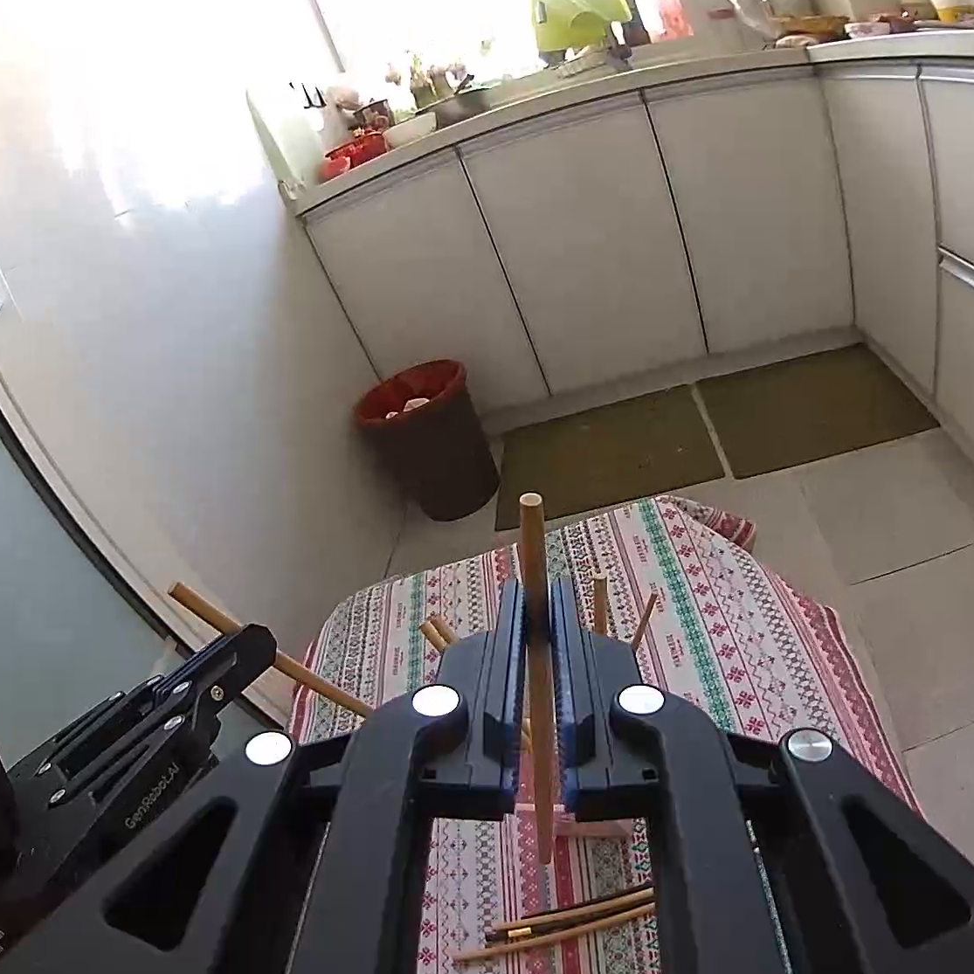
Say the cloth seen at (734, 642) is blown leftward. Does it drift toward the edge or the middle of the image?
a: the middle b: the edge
a
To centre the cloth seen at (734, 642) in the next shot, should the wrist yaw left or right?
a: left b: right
b
